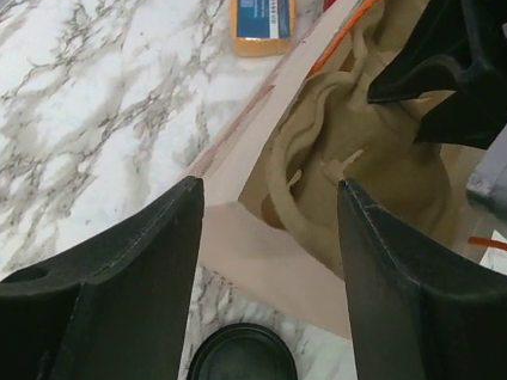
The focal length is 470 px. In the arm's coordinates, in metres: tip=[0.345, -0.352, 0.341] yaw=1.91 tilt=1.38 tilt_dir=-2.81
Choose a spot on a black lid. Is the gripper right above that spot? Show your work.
Black lid: pixel (242, 367)
Where the gripper would land: (264, 316)
Gap right in the picture ≈ -0.018 m
Gap up in the picture ≈ -0.042 m
Picture right, in the arm's axes = (cos(yaw), sin(yaw)) = (cos(1.91), sin(1.91)) = (-0.333, 0.943)
Picture up, in the arm's axes = (-sin(yaw), cos(yaw)) = (-0.943, -0.333)
Move = gap right × picture right + gap up × picture up = -0.018 × (-0.333, 0.943) + (-0.042) × (-0.943, -0.333) = (0.046, -0.003) m
Target = tip + move = (0.345, -0.352) + (0.046, -0.003) = (0.391, -0.355) m
Distance to move = √(0.046² + (-0.003)²) = 0.046 m
Lined up (within 0.02 m)? 0.046 ≥ 0.02, so no
